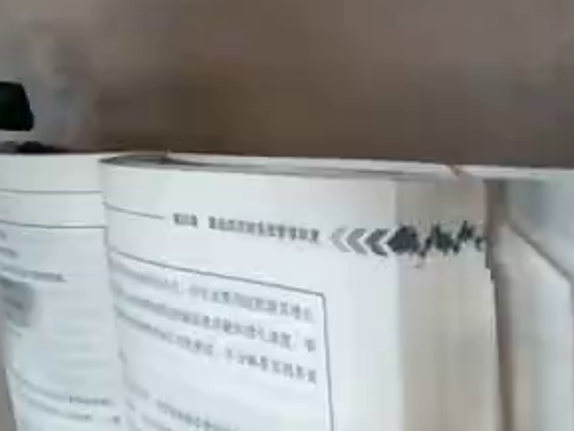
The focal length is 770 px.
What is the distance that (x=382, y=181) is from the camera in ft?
0.482

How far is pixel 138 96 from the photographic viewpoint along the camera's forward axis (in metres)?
0.279

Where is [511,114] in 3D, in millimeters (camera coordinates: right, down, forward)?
(43, -20, 146)

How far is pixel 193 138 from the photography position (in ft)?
0.820

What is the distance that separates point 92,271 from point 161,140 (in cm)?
4.9

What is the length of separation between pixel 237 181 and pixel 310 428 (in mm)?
57

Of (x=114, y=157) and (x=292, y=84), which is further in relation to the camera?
(x=114, y=157)

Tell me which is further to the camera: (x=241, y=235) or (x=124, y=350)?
(x=124, y=350)

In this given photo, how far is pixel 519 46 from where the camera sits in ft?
0.469

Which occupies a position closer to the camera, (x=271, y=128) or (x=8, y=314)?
(x=271, y=128)

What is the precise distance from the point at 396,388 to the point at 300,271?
0.032 m

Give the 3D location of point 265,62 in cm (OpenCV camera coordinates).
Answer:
(-0.5, -4.0, 21.3)

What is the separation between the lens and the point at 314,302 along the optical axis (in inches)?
6.39

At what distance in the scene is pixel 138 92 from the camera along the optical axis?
10.97 inches

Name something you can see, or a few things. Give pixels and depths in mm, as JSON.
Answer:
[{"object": "book", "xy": [247, 384], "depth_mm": 182}]

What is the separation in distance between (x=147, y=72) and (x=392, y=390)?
0.158 metres

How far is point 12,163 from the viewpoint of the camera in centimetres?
28.8

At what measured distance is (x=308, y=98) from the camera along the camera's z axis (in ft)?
0.652
